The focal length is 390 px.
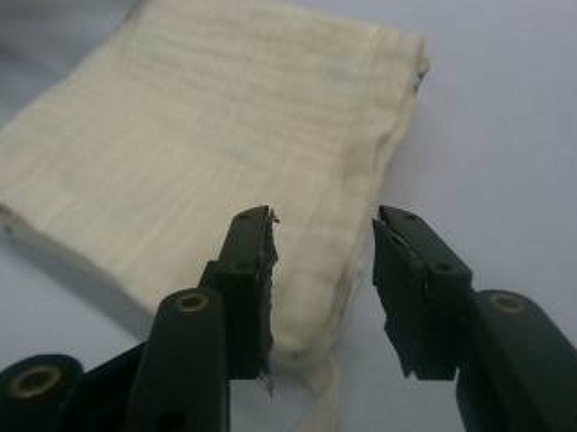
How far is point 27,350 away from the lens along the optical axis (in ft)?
0.460

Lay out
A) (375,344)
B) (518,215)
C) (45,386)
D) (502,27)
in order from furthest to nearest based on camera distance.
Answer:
1. (502,27)
2. (518,215)
3. (375,344)
4. (45,386)

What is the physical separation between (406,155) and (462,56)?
2.95 inches

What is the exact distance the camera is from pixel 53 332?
0.470ft

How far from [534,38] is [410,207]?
0.437 feet

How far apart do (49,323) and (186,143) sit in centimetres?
9.0

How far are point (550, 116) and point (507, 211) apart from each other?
6.2 cm

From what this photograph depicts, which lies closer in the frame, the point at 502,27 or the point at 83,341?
the point at 83,341

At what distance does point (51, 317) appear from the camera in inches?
5.73

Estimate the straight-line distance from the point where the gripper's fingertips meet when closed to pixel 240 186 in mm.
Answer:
61

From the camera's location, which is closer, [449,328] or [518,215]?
[449,328]

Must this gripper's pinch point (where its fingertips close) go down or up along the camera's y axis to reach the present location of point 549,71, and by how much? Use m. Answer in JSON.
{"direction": "up", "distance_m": 0.080}

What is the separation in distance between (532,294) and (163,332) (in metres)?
0.137

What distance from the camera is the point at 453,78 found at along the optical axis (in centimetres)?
19.6

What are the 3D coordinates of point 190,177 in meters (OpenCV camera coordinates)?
(-0.042, -0.017, 0.168)

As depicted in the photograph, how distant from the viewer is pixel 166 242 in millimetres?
146

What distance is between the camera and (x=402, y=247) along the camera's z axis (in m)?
0.083

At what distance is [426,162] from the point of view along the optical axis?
6.77 inches

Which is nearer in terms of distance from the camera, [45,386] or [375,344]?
[45,386]

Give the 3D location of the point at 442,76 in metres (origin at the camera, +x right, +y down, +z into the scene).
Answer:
(0.078, -0.071, 0.198)

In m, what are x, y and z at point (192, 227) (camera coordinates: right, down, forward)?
(-0.037, 0.005, 0.151)

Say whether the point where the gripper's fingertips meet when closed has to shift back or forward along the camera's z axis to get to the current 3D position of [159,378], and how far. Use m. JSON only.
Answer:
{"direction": "back", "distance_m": 0.059}

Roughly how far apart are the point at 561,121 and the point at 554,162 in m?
0.026

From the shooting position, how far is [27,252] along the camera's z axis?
0.158m

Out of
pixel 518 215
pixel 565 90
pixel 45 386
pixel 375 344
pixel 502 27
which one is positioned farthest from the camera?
pixel 502 27

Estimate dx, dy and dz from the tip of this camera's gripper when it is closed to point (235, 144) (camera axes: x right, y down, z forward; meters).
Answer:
(-0.033, -0.038, 0.061)

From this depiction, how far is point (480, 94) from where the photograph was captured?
19.1 cm
